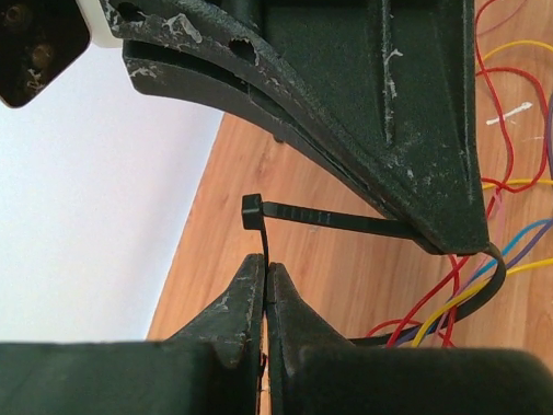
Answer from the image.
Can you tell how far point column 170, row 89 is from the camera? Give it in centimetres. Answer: 14.2
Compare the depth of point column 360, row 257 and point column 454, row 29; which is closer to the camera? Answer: point column 454, row 29
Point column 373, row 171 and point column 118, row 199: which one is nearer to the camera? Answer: point column 373, row 171
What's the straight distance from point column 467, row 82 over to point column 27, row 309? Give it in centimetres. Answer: 51.0
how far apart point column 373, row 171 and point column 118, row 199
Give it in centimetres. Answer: 48.7
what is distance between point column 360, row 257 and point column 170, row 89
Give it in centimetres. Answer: 20.0
